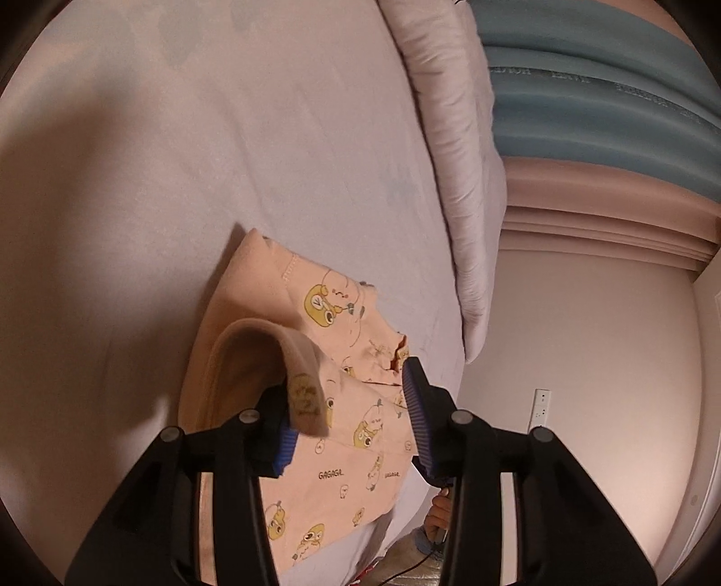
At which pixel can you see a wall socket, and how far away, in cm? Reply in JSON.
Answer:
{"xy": [540, 408], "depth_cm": 112.3}

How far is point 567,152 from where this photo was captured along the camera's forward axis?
88.7 centimetres

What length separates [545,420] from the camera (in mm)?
1082

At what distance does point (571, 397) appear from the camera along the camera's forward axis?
1067 mm

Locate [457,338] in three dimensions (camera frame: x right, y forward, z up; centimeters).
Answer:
(29.1, 79.6, -13.0)

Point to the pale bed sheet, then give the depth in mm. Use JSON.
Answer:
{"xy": [225, 158], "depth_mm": 108}

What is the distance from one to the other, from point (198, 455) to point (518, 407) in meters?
1.501

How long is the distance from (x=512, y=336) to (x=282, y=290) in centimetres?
150.3

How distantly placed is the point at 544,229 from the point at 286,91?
162.1 cm

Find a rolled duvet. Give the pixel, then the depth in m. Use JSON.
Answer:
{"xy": [455, 149], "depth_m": 0.360}

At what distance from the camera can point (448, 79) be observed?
10.82 inches

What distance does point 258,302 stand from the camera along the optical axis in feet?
0.414

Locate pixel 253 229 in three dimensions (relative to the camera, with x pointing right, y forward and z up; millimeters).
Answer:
(-52, 124, 32)

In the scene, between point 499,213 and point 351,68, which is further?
point 499,213

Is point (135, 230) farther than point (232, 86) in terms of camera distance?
No

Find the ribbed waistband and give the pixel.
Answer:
(289, 361)

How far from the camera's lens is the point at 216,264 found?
114 millimetres

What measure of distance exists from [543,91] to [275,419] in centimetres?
127.3

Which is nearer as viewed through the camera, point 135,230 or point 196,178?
point 135,230

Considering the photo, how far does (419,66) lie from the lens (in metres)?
0.264

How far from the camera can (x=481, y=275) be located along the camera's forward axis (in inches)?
24.93
